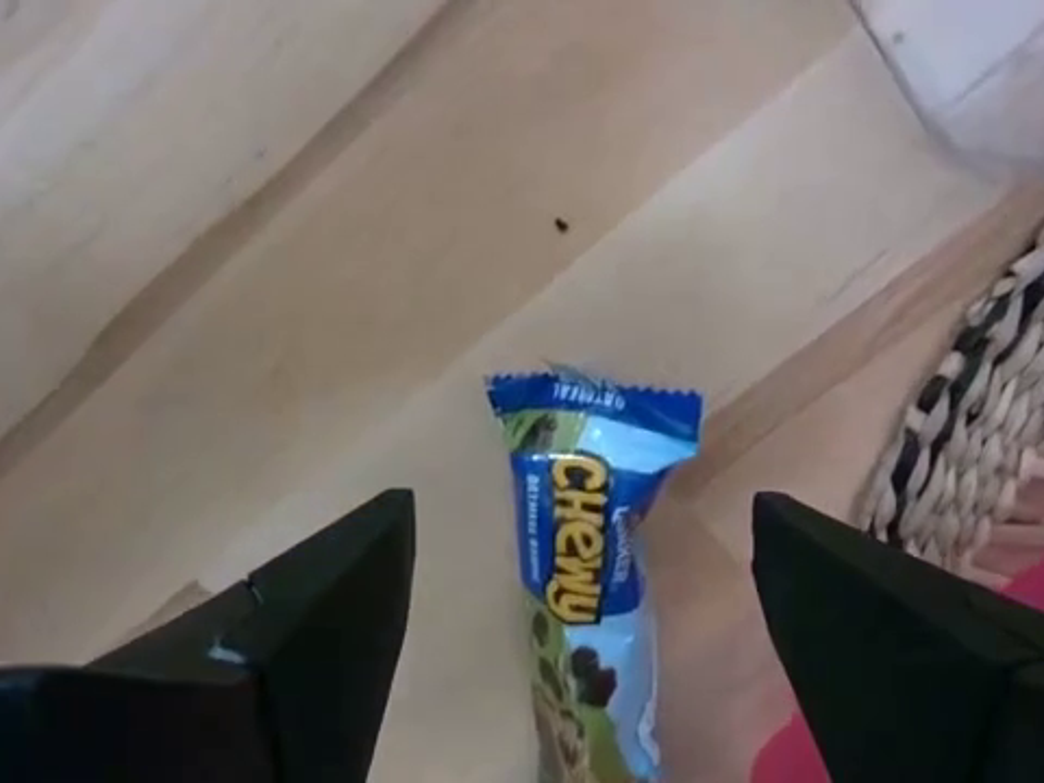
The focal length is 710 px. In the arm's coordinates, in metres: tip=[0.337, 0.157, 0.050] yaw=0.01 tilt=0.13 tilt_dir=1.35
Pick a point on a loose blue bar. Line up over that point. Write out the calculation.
Loose blue bar: at (583, 586)
Spot straight below the gripper: (572, 481)
Error right in the image ~ 0.002 m
Error up in the image ~ -0.020 m
Image right, in the arm's axes = (cos(yaw), sin(yaw)) = (cos(0.01), sin(0.01)) = (1.000, 0.010)
Image up, in the arm's axes = (-sin(yaw), cos(yaw)) = (-0.010, 1.000)
Move = error right * image right + error up * image up = 0.002 * (1.000, 0.010) + (-0.020) * (-0.010, 1.000) = (0.002, -0.020) m
Target = tip + move = (0.337, 0.157) + (0.002, -0.020) = (0.339, 0.137) m
Distance to move = sqrt(0.002**2 + (-0.020)**2) = 0.02010 m
Lined up to begin with (within 0.02 m)? 0.02010 >= 0.02, so no
